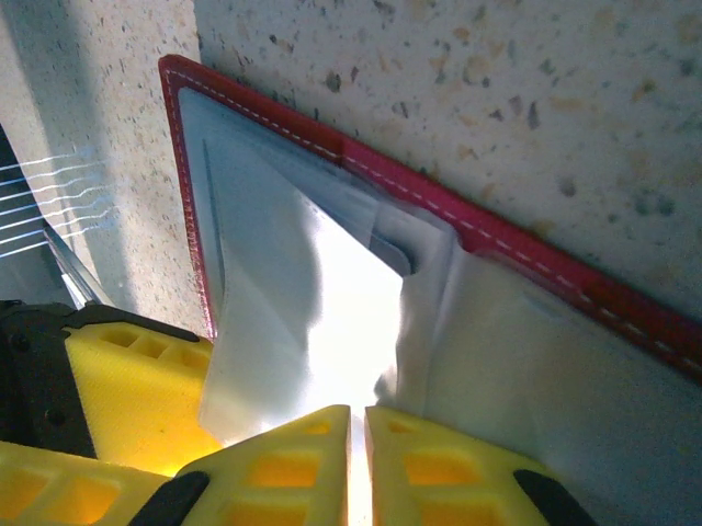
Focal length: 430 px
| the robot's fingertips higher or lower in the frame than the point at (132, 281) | lower |
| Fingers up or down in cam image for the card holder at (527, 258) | up |
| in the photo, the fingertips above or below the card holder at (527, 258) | below |
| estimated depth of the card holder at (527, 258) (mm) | 56 |
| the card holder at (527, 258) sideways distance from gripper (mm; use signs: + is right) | 21 |
